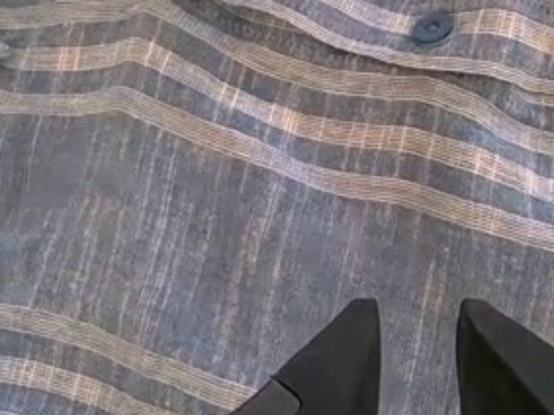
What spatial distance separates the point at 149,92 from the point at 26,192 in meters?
0.051

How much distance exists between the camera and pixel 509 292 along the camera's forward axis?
7.18 inches

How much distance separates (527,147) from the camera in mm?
191

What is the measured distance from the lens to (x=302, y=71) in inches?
8.16

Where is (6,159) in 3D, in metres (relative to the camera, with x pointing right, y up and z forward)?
(-0.086, 0.015, 0.214)

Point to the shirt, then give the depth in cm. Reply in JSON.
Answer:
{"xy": [335, 157], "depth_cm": 20.1}

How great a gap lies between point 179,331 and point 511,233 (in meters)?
0.106

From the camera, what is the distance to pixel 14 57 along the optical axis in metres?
0.220

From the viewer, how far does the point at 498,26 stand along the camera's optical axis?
0.194m

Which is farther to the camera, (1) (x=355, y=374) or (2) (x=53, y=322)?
(2) (x=53, y=322)

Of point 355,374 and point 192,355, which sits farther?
point 192,355

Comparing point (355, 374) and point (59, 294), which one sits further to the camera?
point (59, 294)

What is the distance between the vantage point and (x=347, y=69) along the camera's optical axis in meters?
0.205

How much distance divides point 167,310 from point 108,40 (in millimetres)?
91

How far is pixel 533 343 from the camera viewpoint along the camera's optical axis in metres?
0.084

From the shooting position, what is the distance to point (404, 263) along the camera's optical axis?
0.191 metres

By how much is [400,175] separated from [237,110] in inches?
2.21

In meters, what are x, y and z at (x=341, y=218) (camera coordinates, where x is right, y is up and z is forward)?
(0.021, -0.003, 0.198)
